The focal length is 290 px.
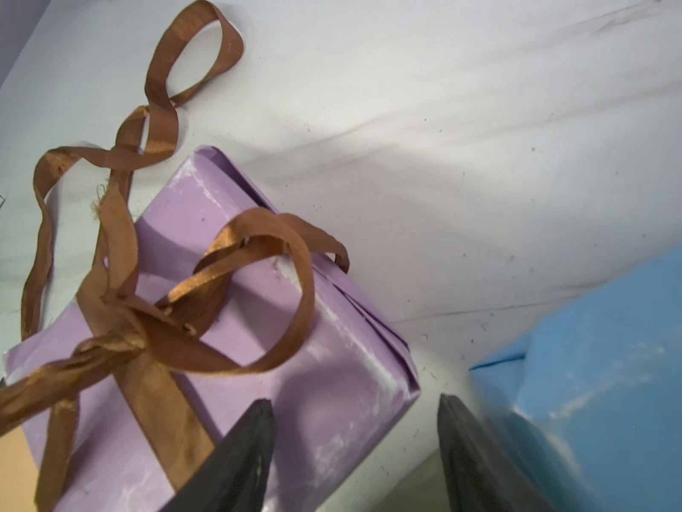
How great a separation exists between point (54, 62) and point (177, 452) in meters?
0.458

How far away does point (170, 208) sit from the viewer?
0.130m

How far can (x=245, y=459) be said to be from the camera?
0.075 meters

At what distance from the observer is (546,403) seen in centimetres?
7.7

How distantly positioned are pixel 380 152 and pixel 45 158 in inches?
12.49

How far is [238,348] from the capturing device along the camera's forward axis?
0.107 metres

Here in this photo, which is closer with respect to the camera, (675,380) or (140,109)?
(675,380)

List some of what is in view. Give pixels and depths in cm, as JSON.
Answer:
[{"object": "light blue box", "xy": [635, 376], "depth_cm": 7.1}, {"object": "bow", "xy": [258, 248], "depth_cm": 10.4}]

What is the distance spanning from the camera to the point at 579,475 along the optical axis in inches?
2.79

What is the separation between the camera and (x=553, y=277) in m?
0.148

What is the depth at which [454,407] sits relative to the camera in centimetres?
8.5

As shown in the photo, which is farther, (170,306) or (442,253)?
(442,253)

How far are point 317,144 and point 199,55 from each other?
16.3 cm

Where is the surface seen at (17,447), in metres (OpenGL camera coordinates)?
(-0.154, -0.085, -0.146)

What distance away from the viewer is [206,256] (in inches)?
4.09

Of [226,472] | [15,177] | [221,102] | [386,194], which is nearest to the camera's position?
[226,472]

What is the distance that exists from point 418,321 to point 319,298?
0.084m

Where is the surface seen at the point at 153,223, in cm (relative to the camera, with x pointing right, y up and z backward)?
(-8.3, 1.4, -13.1)
